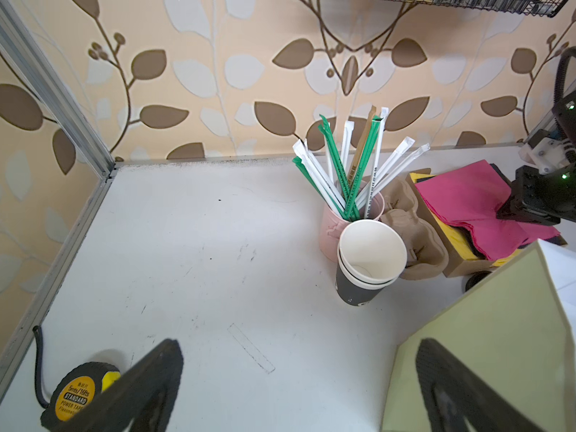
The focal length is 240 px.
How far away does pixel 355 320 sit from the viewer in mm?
378

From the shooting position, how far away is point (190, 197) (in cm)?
54.0

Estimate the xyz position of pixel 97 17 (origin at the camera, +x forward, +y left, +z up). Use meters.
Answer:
(0.432, 0.326, 0.319)

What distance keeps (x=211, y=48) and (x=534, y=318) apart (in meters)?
0.573

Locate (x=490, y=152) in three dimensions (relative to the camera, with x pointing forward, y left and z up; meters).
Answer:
(0.636, -0.562, 0.165)

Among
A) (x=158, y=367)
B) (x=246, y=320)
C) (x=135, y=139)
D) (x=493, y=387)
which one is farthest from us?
(x=135, y=139)

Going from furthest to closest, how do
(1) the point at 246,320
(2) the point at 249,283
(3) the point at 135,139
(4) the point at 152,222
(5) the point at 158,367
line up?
(3) the point at 135,139 → (4) the point at 152,222 → (2) the point at 249,283 → (1) the point at 246,320 → (5) the point at 158,367

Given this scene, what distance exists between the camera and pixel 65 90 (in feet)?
1.672

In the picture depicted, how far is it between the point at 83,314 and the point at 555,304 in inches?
21.59

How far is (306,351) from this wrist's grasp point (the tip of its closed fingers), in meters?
0.294

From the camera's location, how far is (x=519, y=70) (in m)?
0.539

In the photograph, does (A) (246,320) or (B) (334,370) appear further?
(A) (246,320)

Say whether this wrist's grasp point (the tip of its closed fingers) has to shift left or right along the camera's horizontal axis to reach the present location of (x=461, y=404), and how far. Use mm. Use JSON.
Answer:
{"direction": "right", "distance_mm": 45}

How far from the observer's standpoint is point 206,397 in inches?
12.78

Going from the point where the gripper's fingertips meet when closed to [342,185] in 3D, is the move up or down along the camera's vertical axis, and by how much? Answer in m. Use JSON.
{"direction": "up", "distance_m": 0.097}

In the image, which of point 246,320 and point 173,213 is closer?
point 246,320

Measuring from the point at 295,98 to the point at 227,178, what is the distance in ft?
0.766

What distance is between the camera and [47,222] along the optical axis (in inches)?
19.34

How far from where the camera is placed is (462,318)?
0.666 ft

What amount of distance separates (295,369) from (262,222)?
10.02 inches

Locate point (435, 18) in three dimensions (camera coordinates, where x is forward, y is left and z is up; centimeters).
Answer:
(45.6, -28.9, 36.2)

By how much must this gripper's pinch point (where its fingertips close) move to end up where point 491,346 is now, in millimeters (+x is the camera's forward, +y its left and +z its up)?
(63, -135, -32)

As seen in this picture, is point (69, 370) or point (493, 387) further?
point (69, 370)

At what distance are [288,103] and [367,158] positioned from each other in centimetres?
28.7

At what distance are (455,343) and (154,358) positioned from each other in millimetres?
230

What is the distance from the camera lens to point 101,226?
49.6cm

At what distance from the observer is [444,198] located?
0.461 meters
